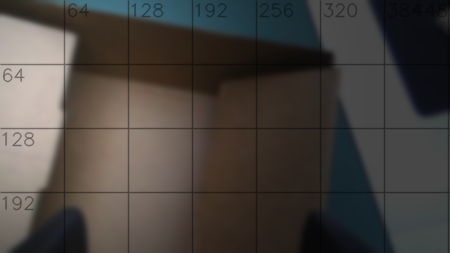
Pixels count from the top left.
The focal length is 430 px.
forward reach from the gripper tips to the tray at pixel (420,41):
342 millimeters
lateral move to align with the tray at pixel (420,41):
233 millimeters to the right
